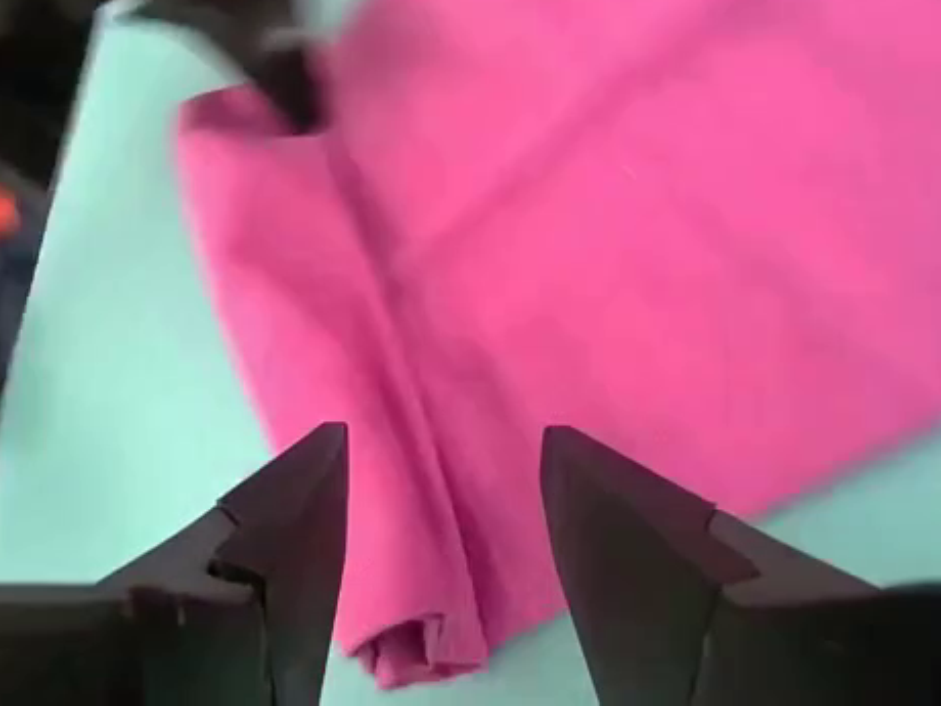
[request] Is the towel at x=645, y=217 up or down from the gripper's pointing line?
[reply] up
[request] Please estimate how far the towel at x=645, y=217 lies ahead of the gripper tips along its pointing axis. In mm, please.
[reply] 98 mm
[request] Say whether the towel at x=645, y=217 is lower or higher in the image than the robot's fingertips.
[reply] higher
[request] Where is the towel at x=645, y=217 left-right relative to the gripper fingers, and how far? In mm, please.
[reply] right: 66 mm
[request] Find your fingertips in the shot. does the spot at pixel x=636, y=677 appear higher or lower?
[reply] lower
